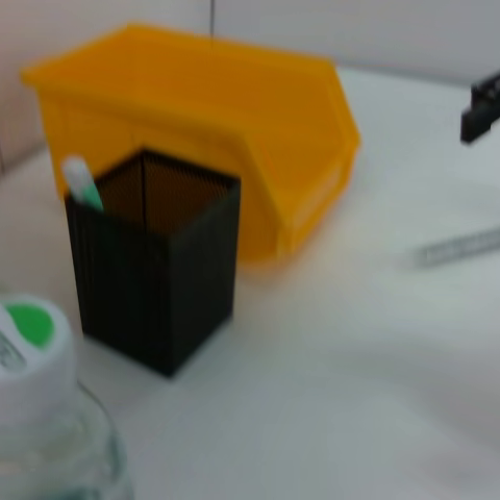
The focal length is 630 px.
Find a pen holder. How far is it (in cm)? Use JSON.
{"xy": [157, 260], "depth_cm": 32.4}
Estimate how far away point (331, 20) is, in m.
0.779
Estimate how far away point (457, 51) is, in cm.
73.6
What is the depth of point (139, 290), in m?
0.345
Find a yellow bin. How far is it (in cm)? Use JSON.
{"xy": [194, 125], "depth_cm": 39.9}
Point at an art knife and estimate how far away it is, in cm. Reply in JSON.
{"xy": [469, 245], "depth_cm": 47.0}
